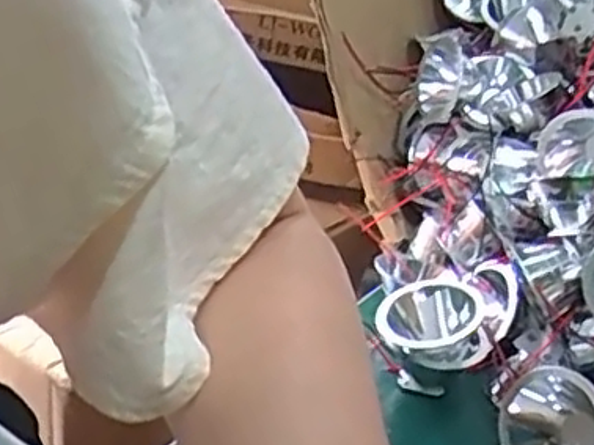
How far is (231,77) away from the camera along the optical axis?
272 millimetres

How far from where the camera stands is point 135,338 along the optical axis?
237mm

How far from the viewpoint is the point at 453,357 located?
1.201ft

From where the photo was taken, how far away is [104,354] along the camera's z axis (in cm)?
24.9

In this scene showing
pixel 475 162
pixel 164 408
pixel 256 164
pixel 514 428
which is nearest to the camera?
pixel 164 408

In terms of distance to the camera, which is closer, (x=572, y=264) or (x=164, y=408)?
(x=164, y=408)

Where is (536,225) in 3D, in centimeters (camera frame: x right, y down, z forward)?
(10.7, 0.1, 40.1)

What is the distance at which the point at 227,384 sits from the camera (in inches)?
9.86

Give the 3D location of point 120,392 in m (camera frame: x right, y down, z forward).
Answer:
(-0.050, 0.047, 0.254)

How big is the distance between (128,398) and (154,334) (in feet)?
0.089

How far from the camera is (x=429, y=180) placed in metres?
0.468

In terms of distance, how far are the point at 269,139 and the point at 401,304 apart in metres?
0.118

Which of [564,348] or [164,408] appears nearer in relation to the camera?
[164,408]

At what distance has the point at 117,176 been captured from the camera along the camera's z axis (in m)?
0.206

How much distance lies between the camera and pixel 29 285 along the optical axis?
0.230 m

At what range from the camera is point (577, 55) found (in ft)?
1.526

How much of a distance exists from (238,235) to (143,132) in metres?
0.090

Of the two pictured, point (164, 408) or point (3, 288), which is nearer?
point (3, 288)

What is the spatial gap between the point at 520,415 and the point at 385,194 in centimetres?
16.7

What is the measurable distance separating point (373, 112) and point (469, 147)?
57 mm

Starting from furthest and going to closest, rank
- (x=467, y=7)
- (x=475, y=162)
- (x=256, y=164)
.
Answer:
(x=467, y=7)
(x=475, y=162)
(x=256, y=164)

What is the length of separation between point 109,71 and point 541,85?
1.046 feet

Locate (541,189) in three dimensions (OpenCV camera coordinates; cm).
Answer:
(10.5, -1.4, 38.5)
